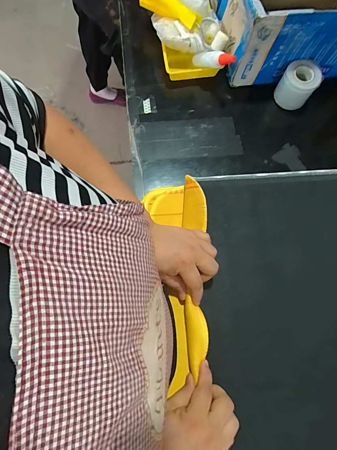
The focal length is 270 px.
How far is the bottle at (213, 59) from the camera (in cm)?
51.6
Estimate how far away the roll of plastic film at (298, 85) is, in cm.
54.3
